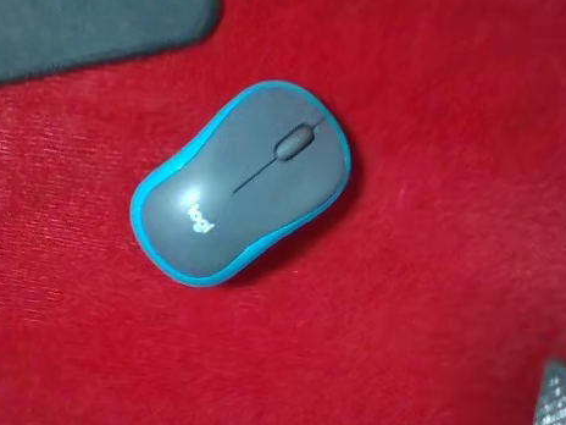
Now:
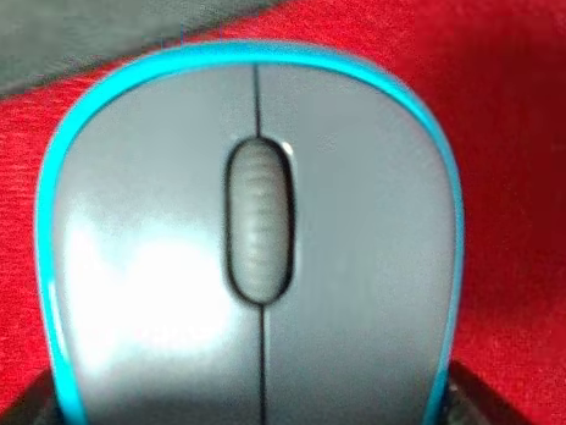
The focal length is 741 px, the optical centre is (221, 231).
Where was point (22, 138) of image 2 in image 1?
[12, 112]
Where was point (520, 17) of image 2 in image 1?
[327, 76]
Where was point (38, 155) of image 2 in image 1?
[21, 125]
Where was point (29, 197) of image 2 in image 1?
[9, 153]
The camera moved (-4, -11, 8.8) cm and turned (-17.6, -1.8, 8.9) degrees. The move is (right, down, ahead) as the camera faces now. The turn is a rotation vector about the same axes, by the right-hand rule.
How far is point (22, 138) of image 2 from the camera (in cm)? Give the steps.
In image 1: (12, 112)
Lens distortion: small
Without the rotation = (12, 112) rotated by (17.6, 1.8, -8.9) degrees = (-18, -102)
Disparity in y = -102 - 138 = -240 px
Pixels from centre = -102 - 231 = -333 px
Depth = (focal length × move down - pixels from centre × move ahead) / disparity = (741 × (-11) - (-333) × 8.8) / (-240) = (-8151 - (-2930.4)) / (-240) = -5220.6 / (-240) = 21.8 cm
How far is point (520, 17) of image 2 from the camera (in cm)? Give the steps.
In image 1: (327, 76)
Lens distortion: small
Without the rotation = (327, 76) rotated by (17.6, 1.8, -8.9) degrees = (318, -207)
Disparity in y = -207 - 17 = -224 px
Pixels from centre = -207 - 231 = -438 px
Depth = (focal length × move down - pixels from centre × move ahead) / disparity = (741 × (-11) - (-438) × 8.8) / (-224) = (-8151 - (-3854.4)) / (-224) = -4296.6 / (-224) = 19.2 cm
